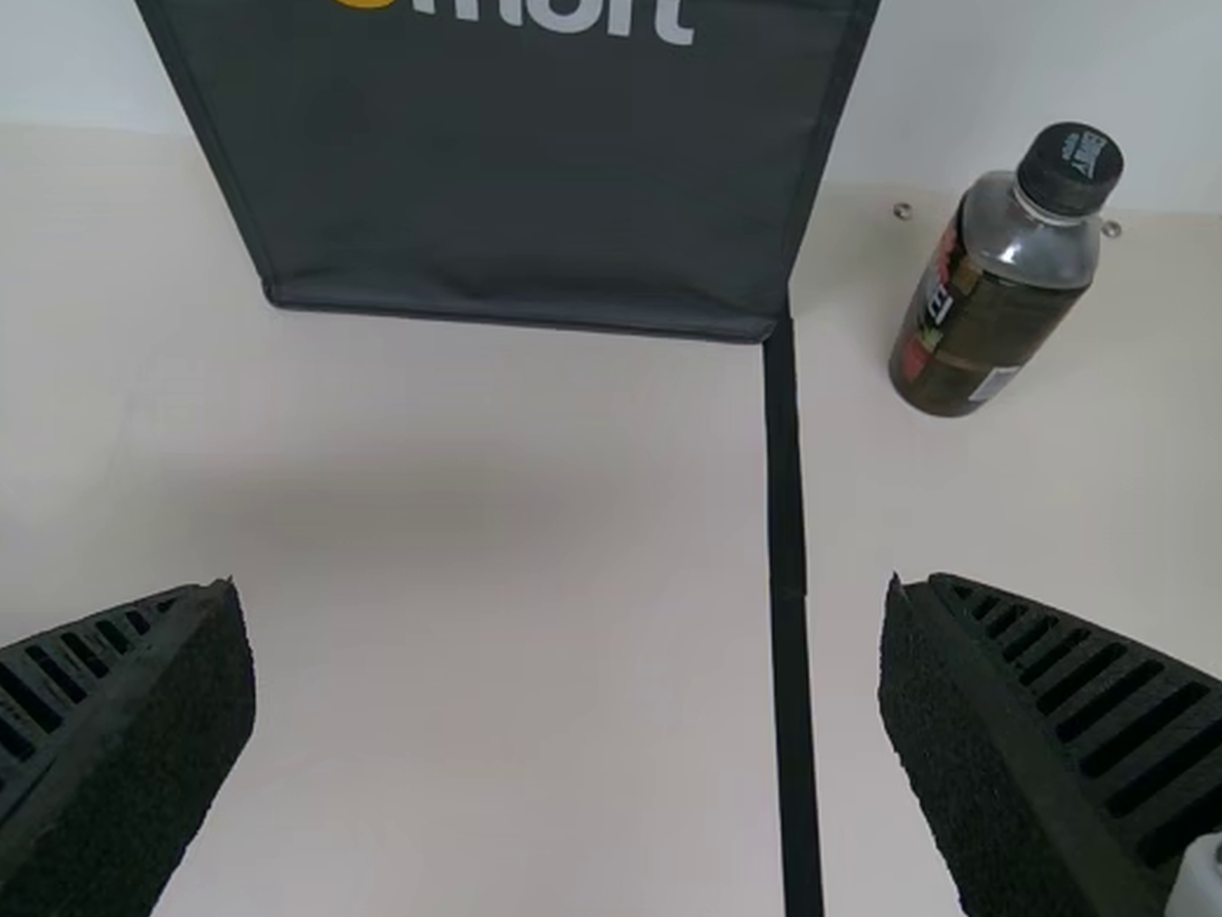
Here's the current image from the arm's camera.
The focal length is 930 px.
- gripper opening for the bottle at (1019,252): 69 mm
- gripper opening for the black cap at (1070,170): 40 mm
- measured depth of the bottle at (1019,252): 424 mm
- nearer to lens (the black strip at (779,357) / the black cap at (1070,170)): The black cap
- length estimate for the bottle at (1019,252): 163 mm
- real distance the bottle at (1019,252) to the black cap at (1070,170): 41 mm
